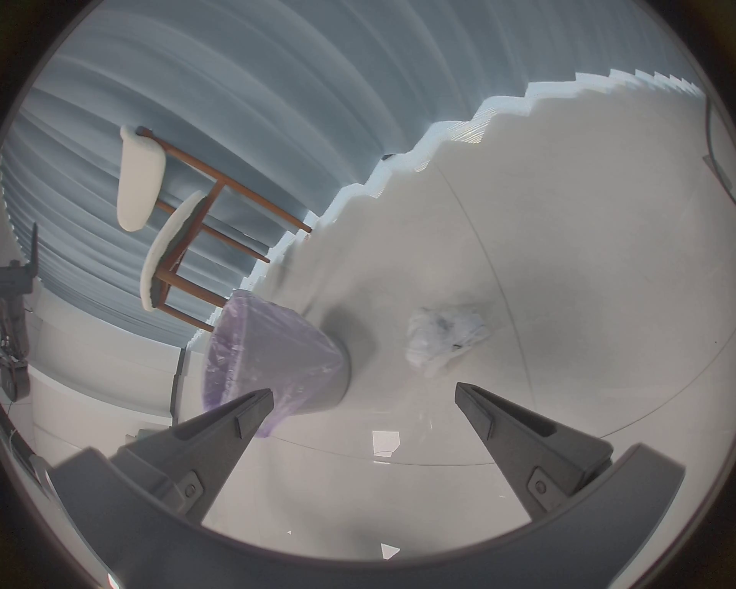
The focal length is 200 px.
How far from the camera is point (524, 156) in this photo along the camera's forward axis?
0.31 meters

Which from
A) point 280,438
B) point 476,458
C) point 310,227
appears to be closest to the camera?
point 476,458

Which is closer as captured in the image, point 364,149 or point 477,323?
point 477,323

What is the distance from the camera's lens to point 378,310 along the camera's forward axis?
417mm

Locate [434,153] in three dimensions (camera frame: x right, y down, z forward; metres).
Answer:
(0.201, -0.421, 0.498)

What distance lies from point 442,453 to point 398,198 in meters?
0.58

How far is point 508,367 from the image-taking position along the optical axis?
0.24m

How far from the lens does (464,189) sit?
390mm

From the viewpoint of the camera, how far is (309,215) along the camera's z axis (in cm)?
80.5

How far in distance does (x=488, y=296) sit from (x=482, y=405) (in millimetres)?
267

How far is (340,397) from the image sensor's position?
0.38 metres

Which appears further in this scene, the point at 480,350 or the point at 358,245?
the point at 358,245

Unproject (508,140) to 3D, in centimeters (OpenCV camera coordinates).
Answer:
(35.3, -38.4, 35.0)

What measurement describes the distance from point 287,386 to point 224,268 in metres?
1.05

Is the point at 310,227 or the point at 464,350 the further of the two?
the point at 310,227

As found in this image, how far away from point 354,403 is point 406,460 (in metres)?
0.15

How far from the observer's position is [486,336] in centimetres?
27.2

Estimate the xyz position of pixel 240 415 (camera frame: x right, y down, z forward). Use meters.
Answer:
(-0.048, 0.046, 0.061)

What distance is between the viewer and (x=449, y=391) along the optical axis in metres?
0.28

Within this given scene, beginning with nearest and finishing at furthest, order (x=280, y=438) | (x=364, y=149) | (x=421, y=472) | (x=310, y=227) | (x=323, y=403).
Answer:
1. (x=421, y=472)
2. (x=323, y=403)
3. (x=280, y=438)
4. (x=364, y=149)
5. (x=310, y=227)

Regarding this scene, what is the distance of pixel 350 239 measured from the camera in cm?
58.2

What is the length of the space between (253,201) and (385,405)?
76.1 cm

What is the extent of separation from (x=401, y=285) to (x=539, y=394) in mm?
304
